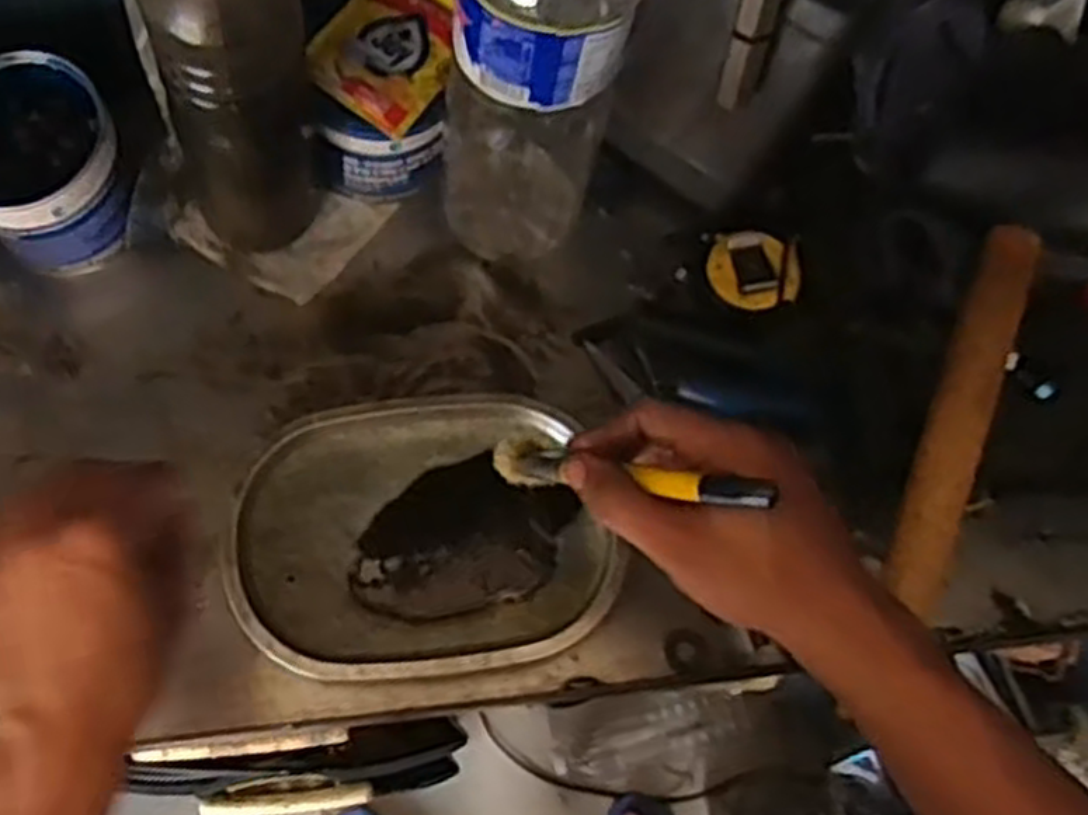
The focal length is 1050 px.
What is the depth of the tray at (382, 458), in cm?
60.1
